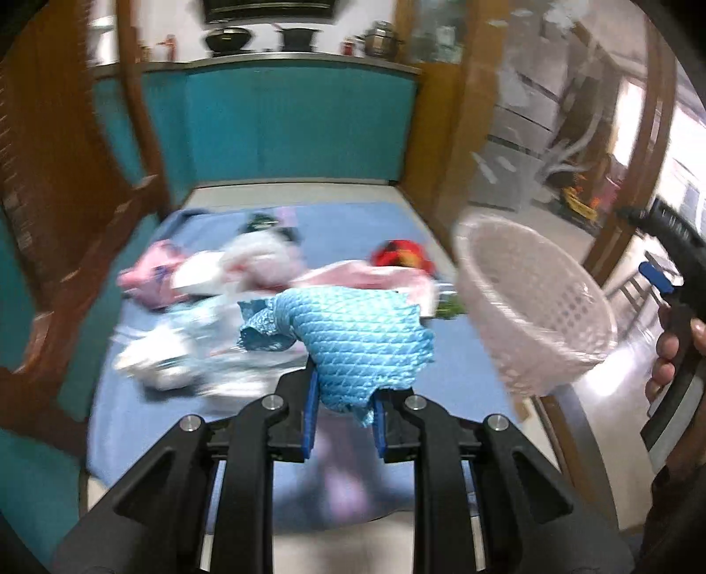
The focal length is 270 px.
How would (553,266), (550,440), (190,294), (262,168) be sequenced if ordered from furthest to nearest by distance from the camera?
(262,168), (550,440), (553,266), (190,294)

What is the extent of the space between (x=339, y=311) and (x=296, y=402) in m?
0.035

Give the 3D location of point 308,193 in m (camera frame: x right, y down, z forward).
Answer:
(-0.194, -0.511, 1.428)

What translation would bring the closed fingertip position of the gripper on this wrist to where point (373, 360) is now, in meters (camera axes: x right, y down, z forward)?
(0.010, -0.010, -0.044)

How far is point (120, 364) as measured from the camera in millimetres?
158

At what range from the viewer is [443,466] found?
0.049 meters

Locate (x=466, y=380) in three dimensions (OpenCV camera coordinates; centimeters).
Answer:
(11.6, 8.9, 22.6)

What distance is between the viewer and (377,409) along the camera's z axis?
0.077 metres

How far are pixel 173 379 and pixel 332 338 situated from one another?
0.165m

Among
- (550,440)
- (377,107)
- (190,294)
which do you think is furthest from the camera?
(377,107)

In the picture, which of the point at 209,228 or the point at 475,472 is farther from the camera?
the point at 209,228

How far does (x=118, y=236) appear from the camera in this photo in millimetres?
223

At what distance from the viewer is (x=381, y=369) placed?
3.36 inches

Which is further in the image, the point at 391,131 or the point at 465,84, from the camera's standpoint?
the point at 391,131

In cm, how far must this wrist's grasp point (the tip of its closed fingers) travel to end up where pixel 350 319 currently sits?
4.4

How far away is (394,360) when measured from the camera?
0.086 m

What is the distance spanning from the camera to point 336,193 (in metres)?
1.458

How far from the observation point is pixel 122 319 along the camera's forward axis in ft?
0.735

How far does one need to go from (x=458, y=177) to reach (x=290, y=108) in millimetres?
917

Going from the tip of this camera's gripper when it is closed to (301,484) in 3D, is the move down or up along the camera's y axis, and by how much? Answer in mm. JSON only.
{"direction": "down", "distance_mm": 107}

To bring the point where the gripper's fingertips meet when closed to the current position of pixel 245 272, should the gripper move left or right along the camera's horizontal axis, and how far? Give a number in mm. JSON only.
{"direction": "left", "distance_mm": 73}

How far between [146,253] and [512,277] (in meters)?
0.545

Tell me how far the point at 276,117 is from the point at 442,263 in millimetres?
1121

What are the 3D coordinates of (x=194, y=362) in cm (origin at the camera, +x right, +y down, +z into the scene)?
(-11.3, 5.8, 17.9)

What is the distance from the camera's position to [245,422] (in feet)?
0.211

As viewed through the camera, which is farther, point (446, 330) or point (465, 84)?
point (465, 84)

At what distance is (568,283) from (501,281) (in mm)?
131
